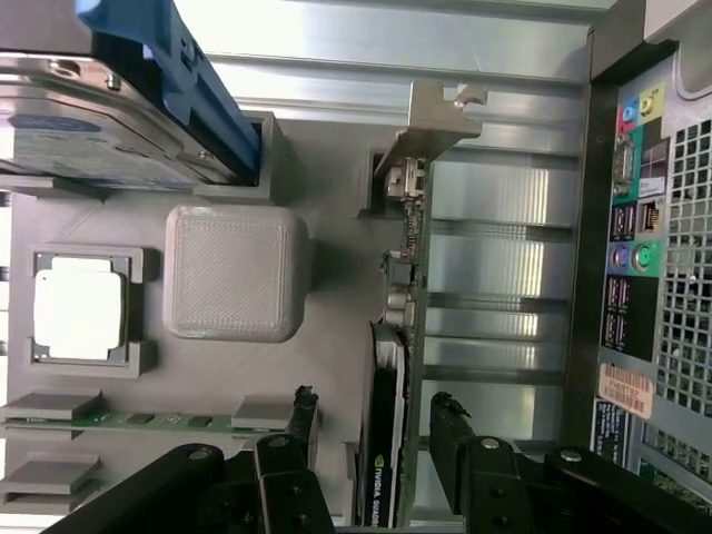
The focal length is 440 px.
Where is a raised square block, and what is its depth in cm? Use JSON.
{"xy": [233, 273], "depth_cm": 9.0}
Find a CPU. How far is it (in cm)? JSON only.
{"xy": [78, 313], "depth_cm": 21.3}
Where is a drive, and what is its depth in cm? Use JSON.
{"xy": [78, 144], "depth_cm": 13.5}
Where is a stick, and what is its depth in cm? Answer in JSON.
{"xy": [144, 419], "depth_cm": 21.4}
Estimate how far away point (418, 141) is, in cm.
12.4
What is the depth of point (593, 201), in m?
0.22
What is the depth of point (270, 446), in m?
0.10
